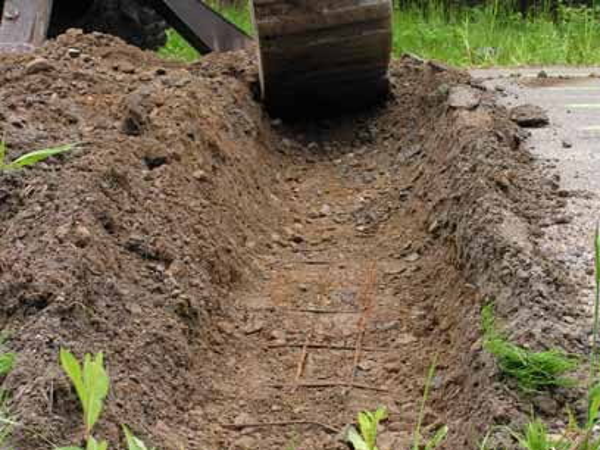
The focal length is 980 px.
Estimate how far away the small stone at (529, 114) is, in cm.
422.7
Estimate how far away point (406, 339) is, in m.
2.87
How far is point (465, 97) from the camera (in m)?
4.19
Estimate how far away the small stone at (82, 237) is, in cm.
255.7
